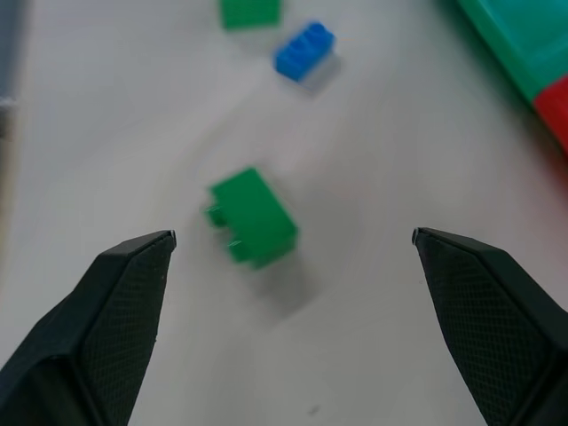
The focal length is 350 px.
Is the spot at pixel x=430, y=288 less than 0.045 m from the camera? No
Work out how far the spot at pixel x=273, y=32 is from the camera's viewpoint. Roughly 0.190 m
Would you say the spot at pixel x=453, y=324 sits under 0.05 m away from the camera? No
